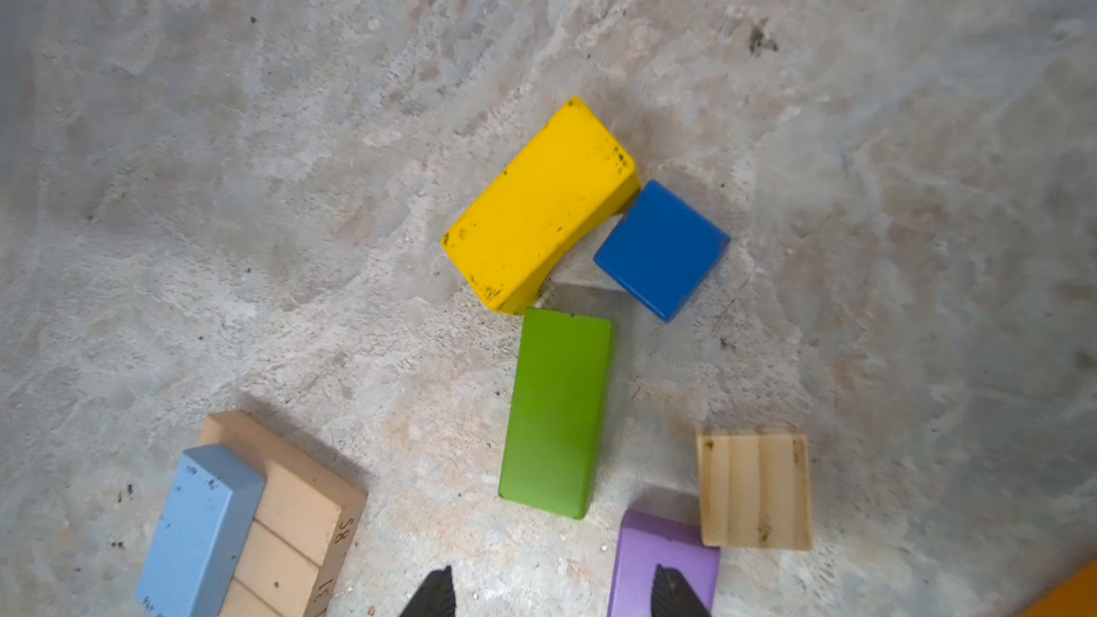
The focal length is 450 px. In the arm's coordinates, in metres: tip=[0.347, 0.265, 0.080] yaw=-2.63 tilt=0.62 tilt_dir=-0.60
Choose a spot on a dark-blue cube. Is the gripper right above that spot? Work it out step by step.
Dark-blue cube: at (661, 249)
Going straight down, the gripper lands at: (602, 513)
Offset right in the picture ≈ 0.023 m
Offset up in the picture ≈ 0.079 m
Picture right, in the arm's axes = (cos(yaw), sin(yaw)) = (cos(-2.63), sin(-2.63)) = (-0.872, -0.490)
Picture up, in the arm's axes = (-sin(yaw), cos(yaw)) = (0.490, -0.872)
Move = offset right · picture right + offset up · picture up = 0.023 · (-0.872, -0.490) + 0.079 · (0.490, -0.872) = (0.019, -0.080) m
Goal = tip + move = (0.347, 0.265) + (0.019, -0.080) = (0.366, 0.185) m
Length of the move = √(0.019² + (-0.080)²) = 0.082 m
Lined up (within 0.02 m)? 0.082 ≥ 0.02, so no
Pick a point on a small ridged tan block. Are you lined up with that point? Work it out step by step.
Small ridged tan block: at (754, 468)
Going straight down, the gripper lands at: (602, 513)
Offset right in the picture ≈ 0.047 m
Offset up in the picture ≈ 0.018 m
Picture right, in the arm's axes = (cos(yaw), sin(yaw)) = (cos(-2.63), sin(-2.63)) = (-0.872, -0.490)
Picture up, in the arm's axes = (-sin(yaw), cos(yaw)) = (0.490, -0.872)
Move = offset right · picture right + offset up · picture up = 0.047 · (-0.872, -0.490) + 0.018 · (0.490, -0.872) = (-0.032, -0.039) m
Goal = tip + move = (0.347, 0.265) + (-0.032, -0.039) = (0.315, 0.226) m
Length of the move = √((-0.032)² + (-0.039)²) = 0.050 m
Lined up (within 0.02 m)? 0.050 ≥ 0.02, so no
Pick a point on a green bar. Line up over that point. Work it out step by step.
Green bar: at (563, 360)
Going straight down, the gripper lands at: (602, 513)
Offset right in the picture ≈ -0.008 m
Offset up in the picture ≈ 0.048 m
Picture right, in the arm's axes = (cos(yaw), sin(yaw)) = (cos(-2.63), sin(-2.63)) = (-0.872, -0.490)
Picture up, in the arm's axes = (-sin(yaw), cos(yaw)) = (0.490, -0.872)
Move = offset right · picture right + offset up · picture up = -0.008 · (-0.872, -0.490) + 0.048 · (0.490, -0.872) = (0.030, -0.038) m
Goal = tip + move = (0.347, 0.265) + (0.030, -0.038) = (0.377, 0.227) m
Length of the move = √(0.030² + (-0.038)²) = 0.048 m
Already lined up (within 0.02 m)? 0.048 ≥ 0.02, so no
